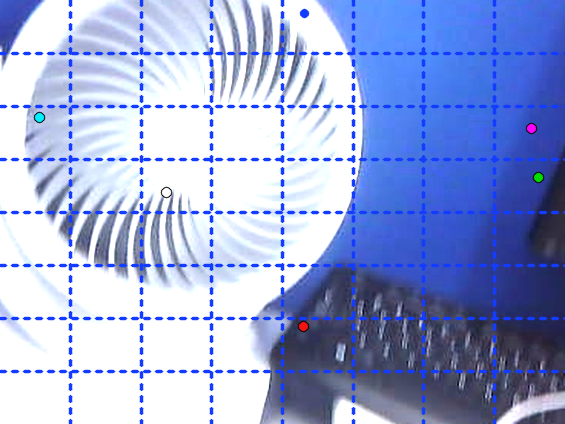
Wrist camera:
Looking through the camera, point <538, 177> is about 0.59m away.
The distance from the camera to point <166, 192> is 0.41m.
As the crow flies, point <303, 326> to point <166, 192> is 0.17m.
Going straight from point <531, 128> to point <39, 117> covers 0.39m.
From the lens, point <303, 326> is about 0.52m away.
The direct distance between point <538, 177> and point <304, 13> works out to 0.30m.
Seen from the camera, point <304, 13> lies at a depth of 0.38m.
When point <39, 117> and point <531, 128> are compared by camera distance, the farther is point <531, 128>.
